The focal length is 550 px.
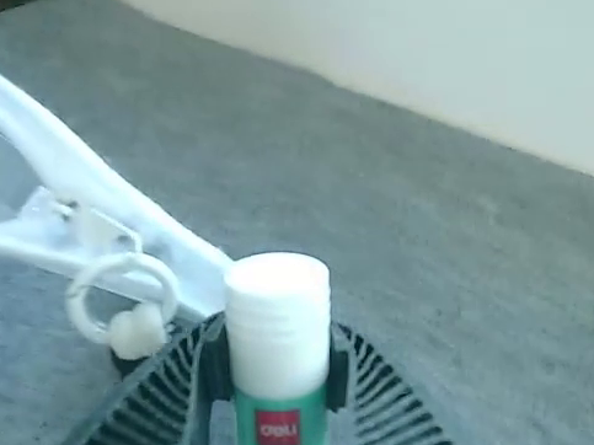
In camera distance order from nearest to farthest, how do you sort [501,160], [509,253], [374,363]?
[374,363] → [509,253] → [501,160]

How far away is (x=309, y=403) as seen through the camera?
0.383 feet

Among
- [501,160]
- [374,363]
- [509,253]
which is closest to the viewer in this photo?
[374,363]

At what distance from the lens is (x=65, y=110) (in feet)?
1.598

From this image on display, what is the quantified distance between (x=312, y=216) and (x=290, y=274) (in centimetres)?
28.2

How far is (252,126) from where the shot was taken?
484mm

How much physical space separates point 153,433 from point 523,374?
0.267 meters

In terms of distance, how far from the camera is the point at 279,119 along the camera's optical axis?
0.494 metres

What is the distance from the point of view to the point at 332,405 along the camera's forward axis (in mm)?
121

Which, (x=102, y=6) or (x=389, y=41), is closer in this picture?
(x=389, y=41)

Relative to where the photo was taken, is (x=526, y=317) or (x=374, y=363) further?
(x=526, y=317)

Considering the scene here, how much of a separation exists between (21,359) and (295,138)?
0.270 metres

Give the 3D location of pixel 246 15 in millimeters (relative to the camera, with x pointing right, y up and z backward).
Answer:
(-53, 219, -589)

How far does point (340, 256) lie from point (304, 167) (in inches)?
3.99

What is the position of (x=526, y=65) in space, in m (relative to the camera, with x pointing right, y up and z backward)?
(0.185, 0.126, -0.445)

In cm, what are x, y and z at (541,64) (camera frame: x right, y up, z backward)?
(19.4, 12.5, -43.8)

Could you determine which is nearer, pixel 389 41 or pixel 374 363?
pixel 374 363

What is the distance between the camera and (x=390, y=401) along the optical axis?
9.7cm

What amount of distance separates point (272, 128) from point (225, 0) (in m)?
0.200

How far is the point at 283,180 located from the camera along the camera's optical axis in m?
0.428

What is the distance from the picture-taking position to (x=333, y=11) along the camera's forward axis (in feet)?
1.721

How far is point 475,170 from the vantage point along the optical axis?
45.2 cm

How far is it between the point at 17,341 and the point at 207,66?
347mm
